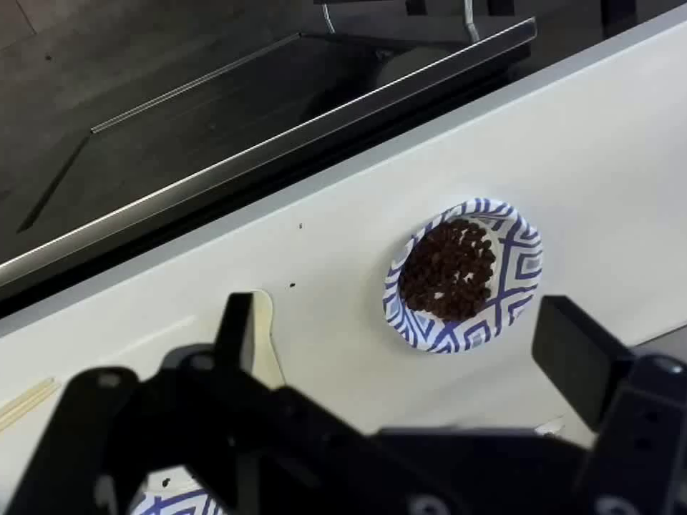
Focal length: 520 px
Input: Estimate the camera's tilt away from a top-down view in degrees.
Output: 31
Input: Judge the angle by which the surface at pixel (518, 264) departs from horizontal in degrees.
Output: 63
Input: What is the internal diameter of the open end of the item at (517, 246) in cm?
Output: 13.3
